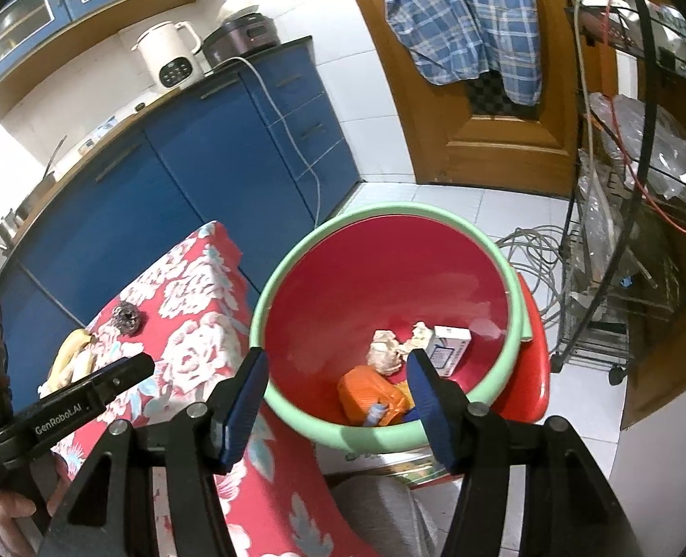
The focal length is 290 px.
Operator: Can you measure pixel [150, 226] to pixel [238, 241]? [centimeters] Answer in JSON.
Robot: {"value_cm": 30.8}
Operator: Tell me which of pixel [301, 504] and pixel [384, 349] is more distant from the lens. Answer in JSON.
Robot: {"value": "pixel [384, 349]"}
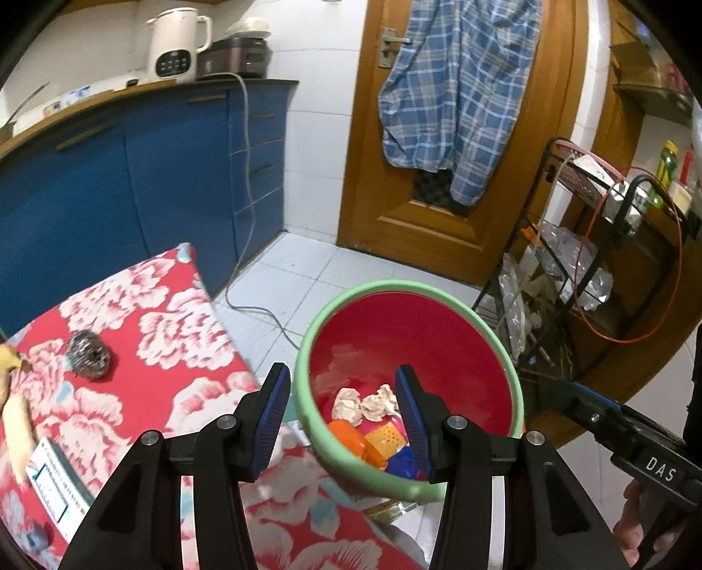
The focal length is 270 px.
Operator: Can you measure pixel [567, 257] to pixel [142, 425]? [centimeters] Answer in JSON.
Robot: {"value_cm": 68.4}
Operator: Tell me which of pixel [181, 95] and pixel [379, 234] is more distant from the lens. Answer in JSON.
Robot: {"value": "pixel [379, 234]"}
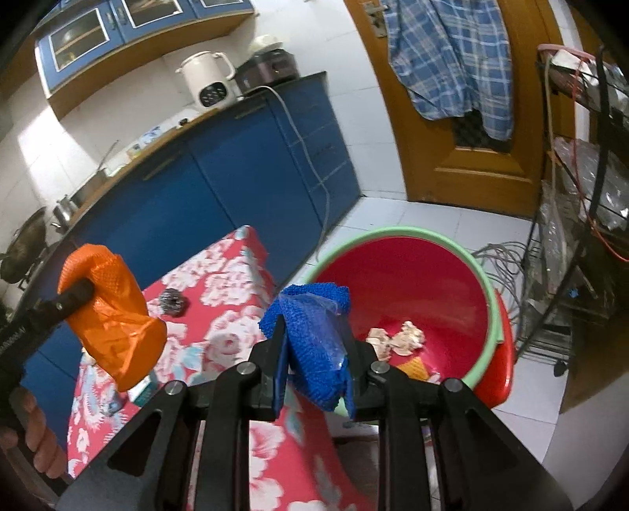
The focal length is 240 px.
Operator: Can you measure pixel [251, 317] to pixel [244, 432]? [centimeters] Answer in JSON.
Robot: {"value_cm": 23.4}
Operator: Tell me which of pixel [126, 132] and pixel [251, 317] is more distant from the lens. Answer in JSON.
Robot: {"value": "pixel [126, 132]"}
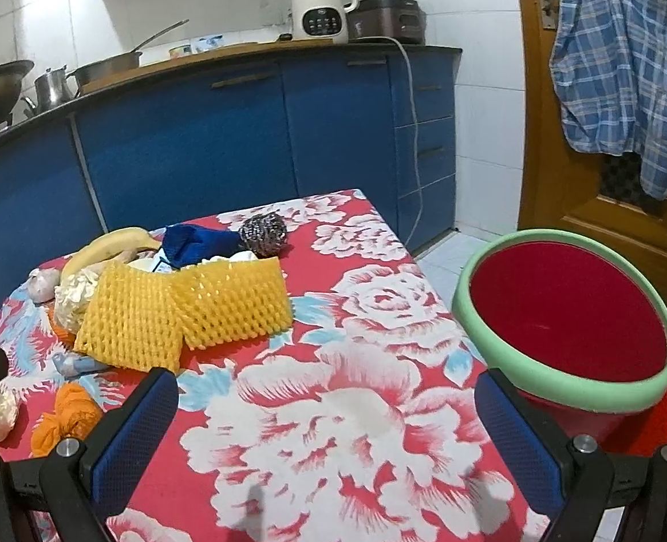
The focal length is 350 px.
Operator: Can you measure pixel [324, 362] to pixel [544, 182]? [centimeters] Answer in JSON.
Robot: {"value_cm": 117.6}
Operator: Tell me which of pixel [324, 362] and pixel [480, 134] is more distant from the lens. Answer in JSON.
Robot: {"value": "pixel [480, 134]"}
